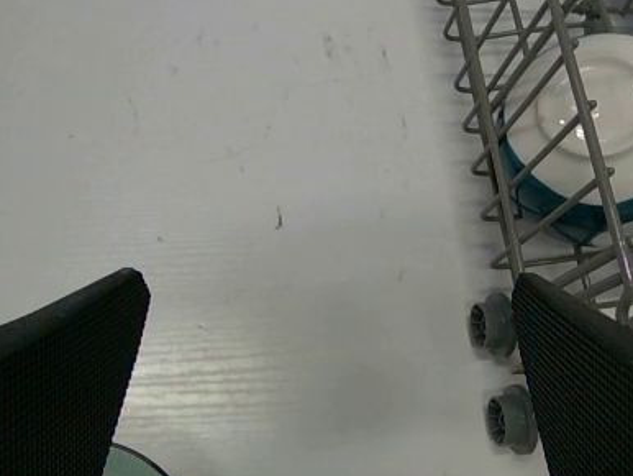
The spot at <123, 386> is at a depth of 140mm.
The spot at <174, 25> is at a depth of 431mm.
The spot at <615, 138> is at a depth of 295mm.
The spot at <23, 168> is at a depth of 384mm.
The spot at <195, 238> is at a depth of 381mm.
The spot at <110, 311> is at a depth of 130mm.
